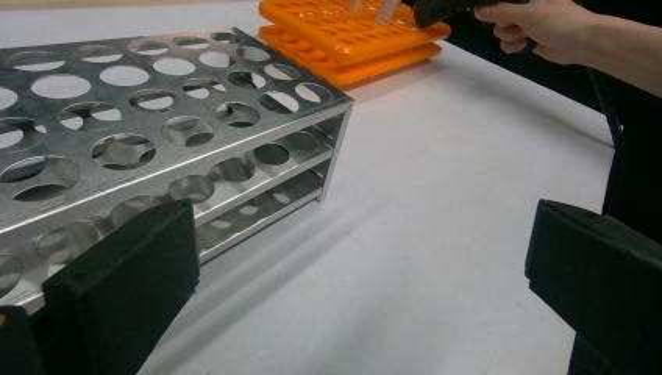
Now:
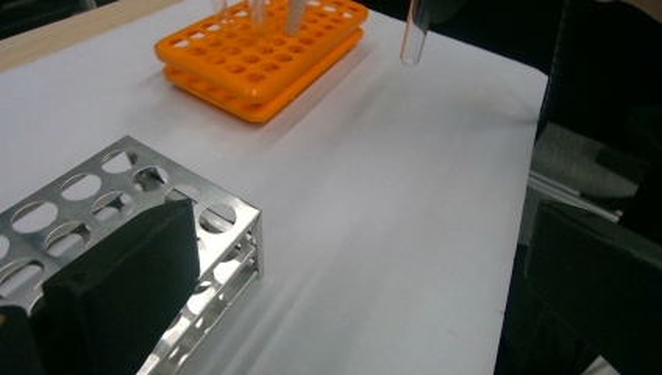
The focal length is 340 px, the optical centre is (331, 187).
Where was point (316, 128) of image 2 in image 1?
[389, 107]
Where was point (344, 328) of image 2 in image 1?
[402, 268]
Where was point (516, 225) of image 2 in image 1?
hidden
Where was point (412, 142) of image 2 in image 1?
[482, 141]
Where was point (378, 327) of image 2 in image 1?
[438, 278]
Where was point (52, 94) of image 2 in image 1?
[159, 28]
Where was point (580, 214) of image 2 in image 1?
on the gripper
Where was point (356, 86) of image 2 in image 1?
[430, 88]
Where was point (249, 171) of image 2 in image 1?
hidden
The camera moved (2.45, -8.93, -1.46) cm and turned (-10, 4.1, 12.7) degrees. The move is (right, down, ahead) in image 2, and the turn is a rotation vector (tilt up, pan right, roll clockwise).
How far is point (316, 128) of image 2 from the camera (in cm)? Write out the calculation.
In image 1: (389, 107)
Lens distortion: small
With the camera's turn undone = (389, 107) rotated by (10, -4.1, -12.7) degrees = (340, 33)
Parallax in y = 33 - 128 = -95 px
Pixels from centre = 33 - 187 = -154 px
Depth = (focal length × move down - pixels from centre × move ahead) / parallax = (340 × (-8.93) - (-154) × (-1.46)) / (-95) = (-3036.2 - 224.84) / (-95) = -3261.04 / (-95) = 34.3 cm
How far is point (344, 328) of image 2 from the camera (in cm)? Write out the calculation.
In image 1: (402, 268)
Lens distortion: small
With the camera's turn undone = (402, 268) rotated by (10, -4.1, -12.7) degrees = (385, 193)
Parallax in y = 193 - 328 = -135 px
Pixels from centre = 193 - 187 = 6 px
Depth = (focal length × move down - pixels from centre × move ahead) / parallax = (340 × (-8.93) - 6 × (-1.46)) / (-135) = (-3036.2 - (-8.76)) / (-135) = -3027.44 / (-135) = 22.4 cm
